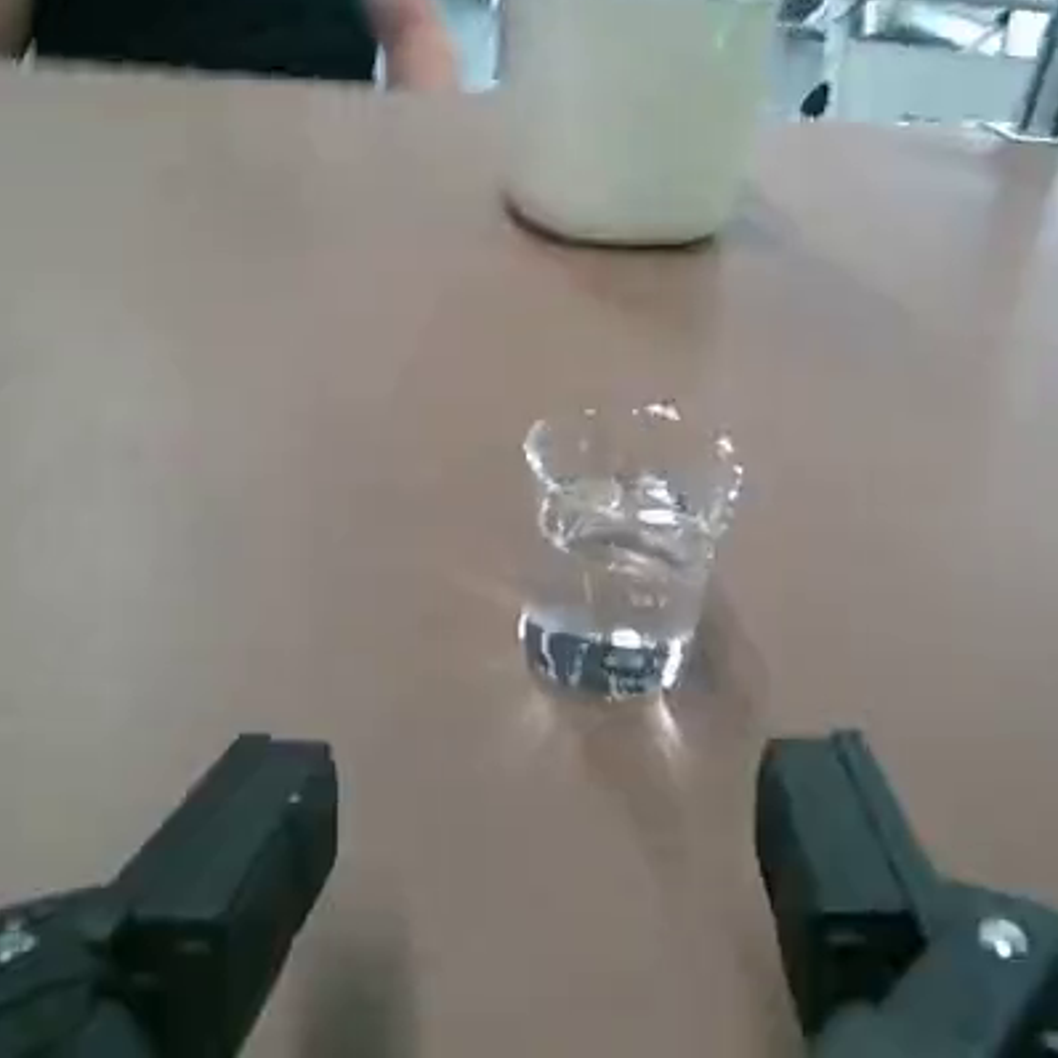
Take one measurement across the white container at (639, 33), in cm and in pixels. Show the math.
Real span ≈ 13.0 cm
Edges: (500, 73), (762, 102)
Span in the image = √((762 - 500)² + (102 - 73)²) = 264 px
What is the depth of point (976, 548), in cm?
33.0
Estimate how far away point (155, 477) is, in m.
0.306
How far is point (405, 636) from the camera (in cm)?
26.2
